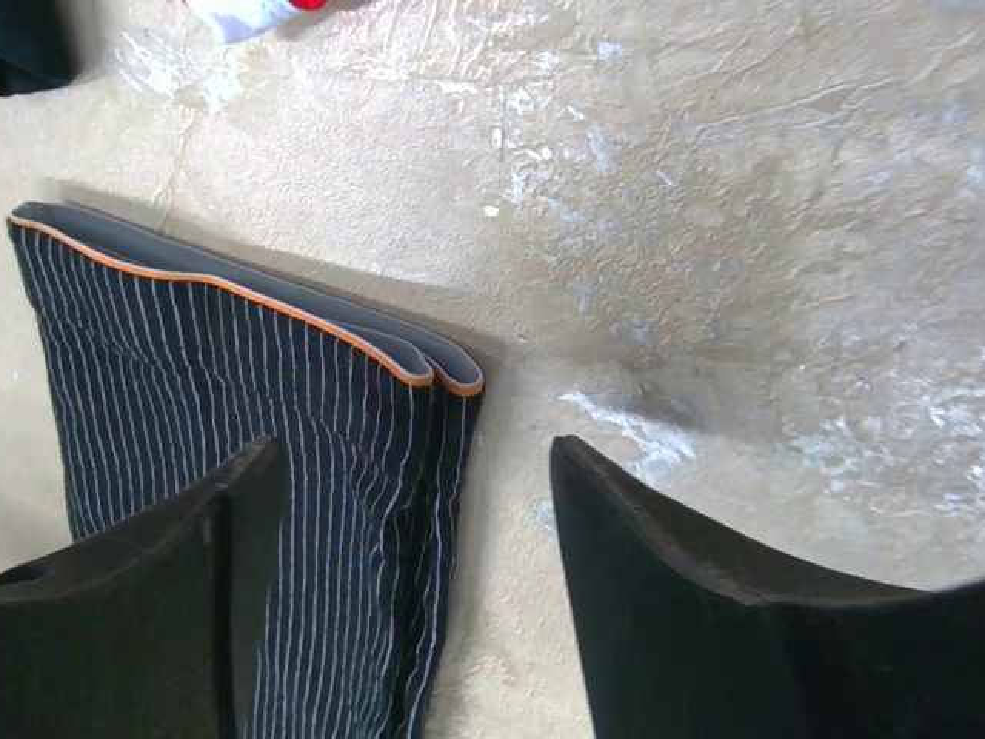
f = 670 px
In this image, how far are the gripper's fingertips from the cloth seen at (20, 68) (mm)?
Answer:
153
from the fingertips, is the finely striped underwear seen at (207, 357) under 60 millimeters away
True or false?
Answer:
false
